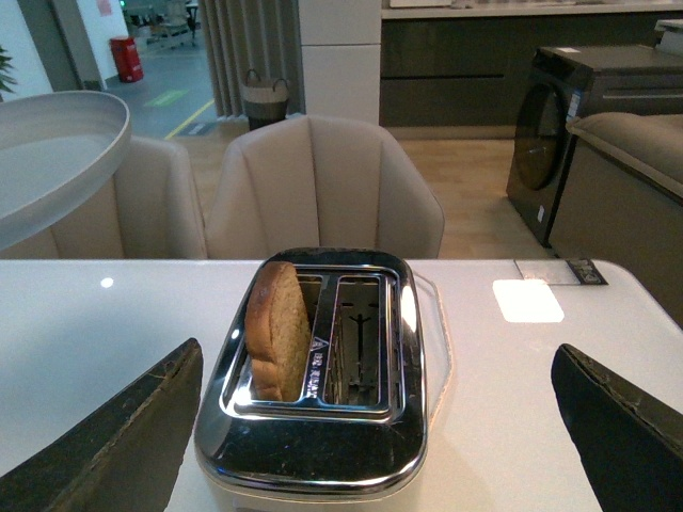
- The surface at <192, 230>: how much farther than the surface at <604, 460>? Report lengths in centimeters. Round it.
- About 72 centimeters
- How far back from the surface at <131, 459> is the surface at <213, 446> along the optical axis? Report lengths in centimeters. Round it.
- About 19 centimeters
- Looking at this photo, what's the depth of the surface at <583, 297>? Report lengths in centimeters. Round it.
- About 66 centimeters
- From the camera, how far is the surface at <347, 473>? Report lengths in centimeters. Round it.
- About 24 centimeters
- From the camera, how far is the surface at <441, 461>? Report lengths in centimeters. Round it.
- About 44 centimeters
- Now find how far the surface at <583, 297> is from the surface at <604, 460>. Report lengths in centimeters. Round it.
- About 67 centimeters
